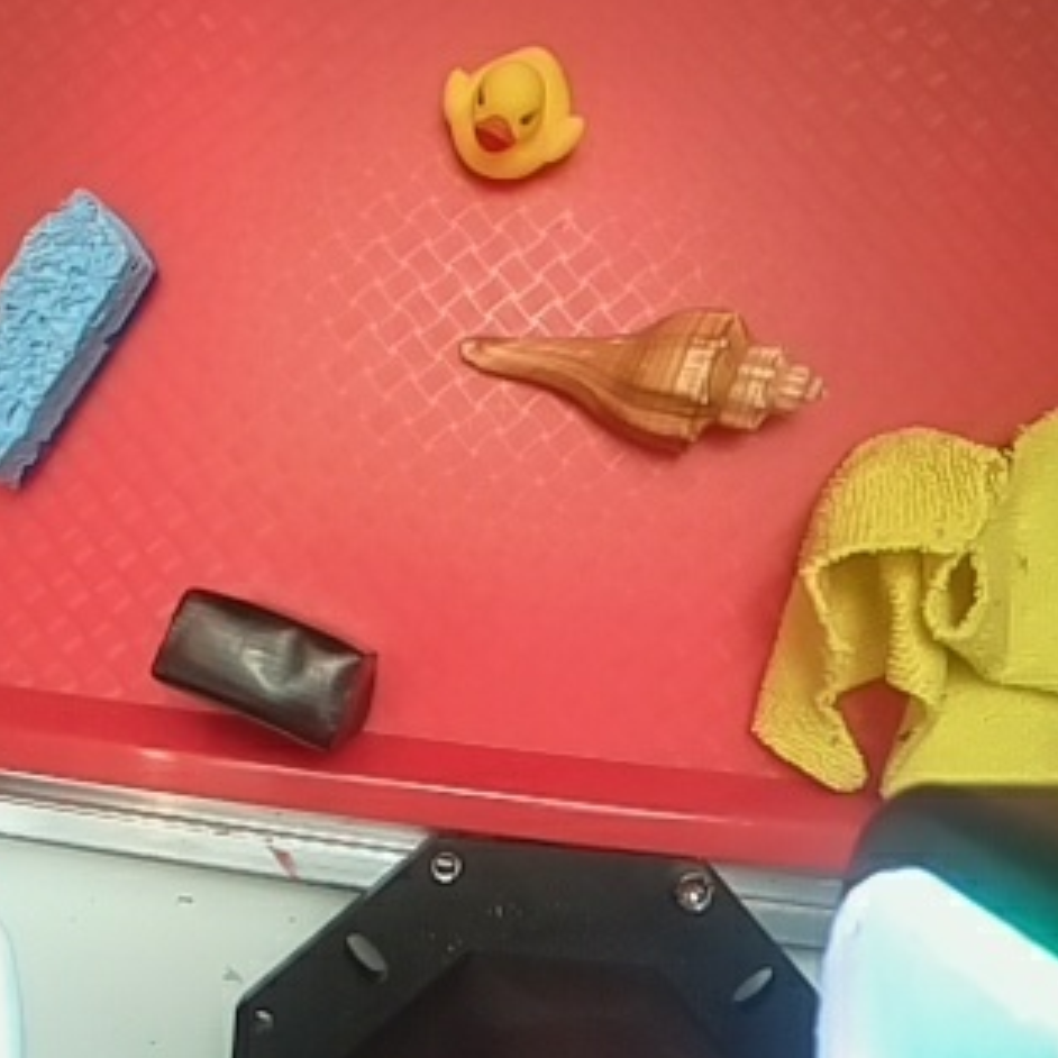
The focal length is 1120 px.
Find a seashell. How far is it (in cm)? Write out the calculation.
Location: (655, 375)
Edge pixels: (635, 331), (650, 444)
Size in pixels = sqrt((650 - 635)^2 + (444 - 331)^2) = 114 px
True size ≈ 2.8 cm
Depth = focal length * true size / size in pixels = 1120 * 2.8 / 114 = 27.5 cm
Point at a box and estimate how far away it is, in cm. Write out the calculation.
Location: (264, 662)
Edge pixels: (168, 624), (366, 710)
Size in pixels = sqrt((366 - 168)^2 + (710 - 624)^2) = 216 px
True size ≈ 4.7 cm
Depth = focal length * true size / size in pixels = 1120 * 4.7 / 216 = 24.4 cm
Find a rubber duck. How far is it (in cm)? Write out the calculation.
Location: (510, 112)
Edge pixels: (452, 137), (570, 97)
Size in pixels = sqrt((570 - 452)^2 + (137 - 97)^2) = 125 px
True size ≈ 3.1 cm
Depth = focal length * true size / size in pixels = 1120 * 3.1 / 125 = 27.8 cm
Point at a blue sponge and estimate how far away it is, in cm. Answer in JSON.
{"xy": [42, 331], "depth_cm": 27.1}
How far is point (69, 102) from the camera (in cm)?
29.6
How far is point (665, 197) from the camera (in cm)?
28.7
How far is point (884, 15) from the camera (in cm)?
28.9
